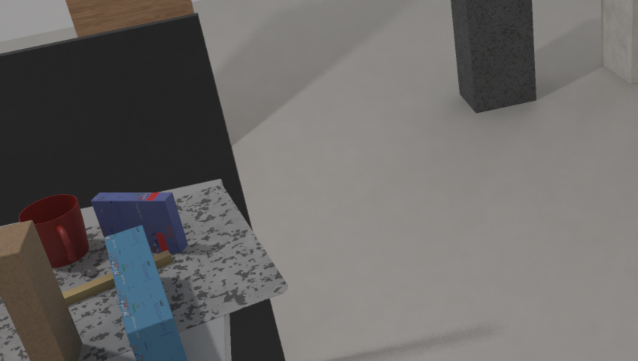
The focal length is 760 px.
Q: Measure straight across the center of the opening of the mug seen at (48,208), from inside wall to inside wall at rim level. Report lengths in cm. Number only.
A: 8.2
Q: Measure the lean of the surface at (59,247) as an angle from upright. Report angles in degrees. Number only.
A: 6
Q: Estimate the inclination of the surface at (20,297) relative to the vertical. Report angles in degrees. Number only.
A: 0
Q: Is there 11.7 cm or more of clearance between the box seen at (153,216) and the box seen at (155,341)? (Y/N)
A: N.
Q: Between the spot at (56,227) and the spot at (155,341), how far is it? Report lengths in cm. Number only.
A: 34.6
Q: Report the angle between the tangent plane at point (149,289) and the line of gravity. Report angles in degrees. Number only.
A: 90
